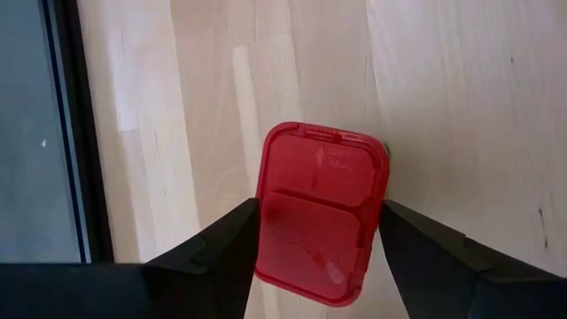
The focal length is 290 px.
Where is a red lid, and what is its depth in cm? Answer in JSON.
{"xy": [325, 168], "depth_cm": 10.4}
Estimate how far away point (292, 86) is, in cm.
19.5
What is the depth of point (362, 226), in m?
0.102
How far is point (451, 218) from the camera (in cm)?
16.5
